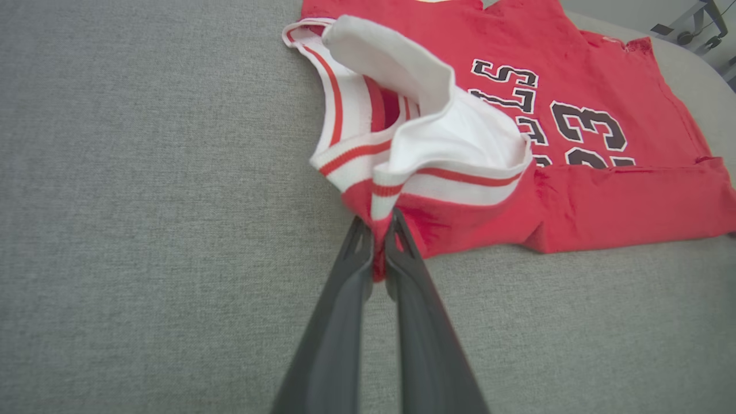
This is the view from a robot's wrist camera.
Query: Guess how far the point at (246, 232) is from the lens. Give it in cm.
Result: 15.1 cm.
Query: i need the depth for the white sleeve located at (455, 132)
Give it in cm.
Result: 11.4 cm.
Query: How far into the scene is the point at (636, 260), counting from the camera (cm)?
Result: 20.6 cm.
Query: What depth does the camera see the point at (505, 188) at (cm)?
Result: 12.0 cm.
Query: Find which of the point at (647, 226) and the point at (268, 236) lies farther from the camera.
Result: The point at (647, 226).
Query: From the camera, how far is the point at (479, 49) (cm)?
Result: 24.6 cm.
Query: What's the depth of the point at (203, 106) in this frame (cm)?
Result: 17.0 cm.
